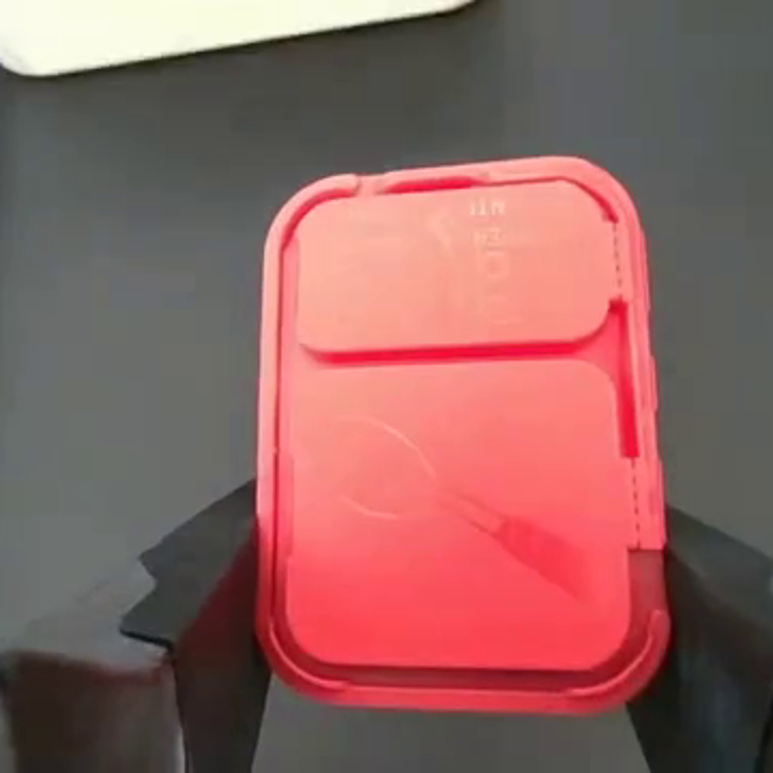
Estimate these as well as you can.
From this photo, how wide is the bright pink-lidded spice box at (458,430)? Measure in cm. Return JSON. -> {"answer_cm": 4.7}
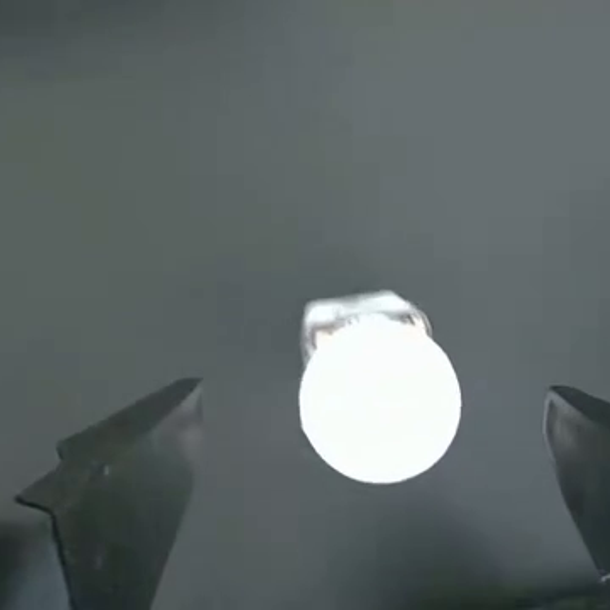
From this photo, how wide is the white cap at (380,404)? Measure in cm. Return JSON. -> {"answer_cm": 4.4}
